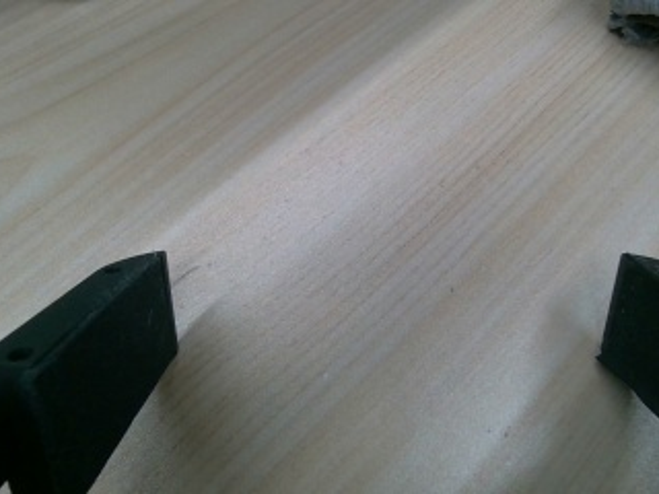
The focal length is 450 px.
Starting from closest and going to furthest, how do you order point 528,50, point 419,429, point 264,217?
point 419,429 < point 264,217 < point 528,50

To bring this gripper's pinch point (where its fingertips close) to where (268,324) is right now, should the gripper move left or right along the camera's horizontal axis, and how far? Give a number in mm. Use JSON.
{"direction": "left", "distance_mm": 28}

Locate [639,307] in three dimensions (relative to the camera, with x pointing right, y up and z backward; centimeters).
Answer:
(5.4, -1.1, -7.6)

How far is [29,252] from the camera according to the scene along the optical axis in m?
0.112

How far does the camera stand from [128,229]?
114mm

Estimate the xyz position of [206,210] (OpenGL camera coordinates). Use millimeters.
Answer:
(-31, 9, -115)

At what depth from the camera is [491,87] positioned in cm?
12.9

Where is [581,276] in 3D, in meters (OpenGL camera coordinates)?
(0.059, -0.007, -0.102)

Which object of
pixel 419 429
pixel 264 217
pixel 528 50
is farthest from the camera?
pixel 528 50

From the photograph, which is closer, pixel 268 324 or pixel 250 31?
pixel 268 324

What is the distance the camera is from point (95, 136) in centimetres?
12.7

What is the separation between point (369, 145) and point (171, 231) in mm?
56

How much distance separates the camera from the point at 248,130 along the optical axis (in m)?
0.126

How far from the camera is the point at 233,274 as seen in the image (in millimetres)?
107

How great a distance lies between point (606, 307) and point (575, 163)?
0.040 m

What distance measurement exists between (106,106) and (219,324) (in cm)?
7.7

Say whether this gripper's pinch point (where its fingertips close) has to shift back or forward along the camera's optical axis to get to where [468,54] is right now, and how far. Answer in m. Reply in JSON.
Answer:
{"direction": "forward", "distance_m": 0.023}

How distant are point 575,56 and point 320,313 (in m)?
0.112

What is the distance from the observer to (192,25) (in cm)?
14.6

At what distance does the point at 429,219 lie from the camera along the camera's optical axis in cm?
11.1

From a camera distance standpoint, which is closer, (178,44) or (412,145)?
(412,145)

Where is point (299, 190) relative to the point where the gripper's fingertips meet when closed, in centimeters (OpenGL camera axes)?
(-2.2, 2.2, -0.4)

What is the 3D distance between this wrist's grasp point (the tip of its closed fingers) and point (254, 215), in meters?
0.037

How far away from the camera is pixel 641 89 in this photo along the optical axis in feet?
0.415

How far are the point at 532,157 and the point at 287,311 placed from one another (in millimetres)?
77
